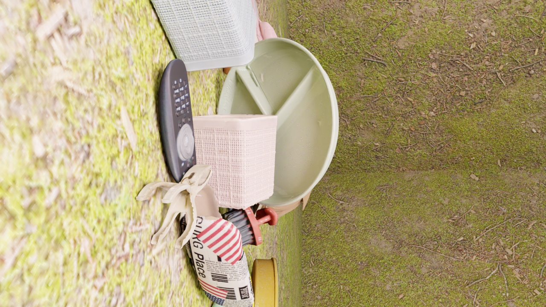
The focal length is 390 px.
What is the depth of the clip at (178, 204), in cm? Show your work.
Opposite edges: (209, 165), (151, 244)
True size parallel to the image plane ~ 9.4 cm
Size in the image = sqrt((209 - 151)**2 + (244 - 165)**2) = 98 px
Depth = focal length * true size / size in the image = 390 * 9.4 / 98 = 37.4 cm
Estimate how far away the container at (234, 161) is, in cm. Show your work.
Opposite edges: (237, 114), (237, 209)
True size parallel to the image plane ~ 12.2 cm
Size in the image = 209 - 114 = 95 px
Depth = focal length * true size / size in the image = 390 * 12.2 / 95 = 50.1 cm
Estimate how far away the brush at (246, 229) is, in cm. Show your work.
Opposite edges: (223, 217), (277, 217)
True size parallel to the image plane ~ 7.7 cm
Size in the image = 277 - 223 = 54 px
Depth = focal length * true size / size in the image = 390 * 7.7 / 54 = 55.6 cm
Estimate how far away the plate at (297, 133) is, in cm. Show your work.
Opposite edges: (254, 45), (322, 177)
True size parallel to the image plane ~ 20.6 cm
Size in the image = sqrt((322 - 254)**2 + (177 - 45)**2) = 148 px
Depth = focal length * true size / size in the image = 390 * 20.6 / 148 = 54.3 cm
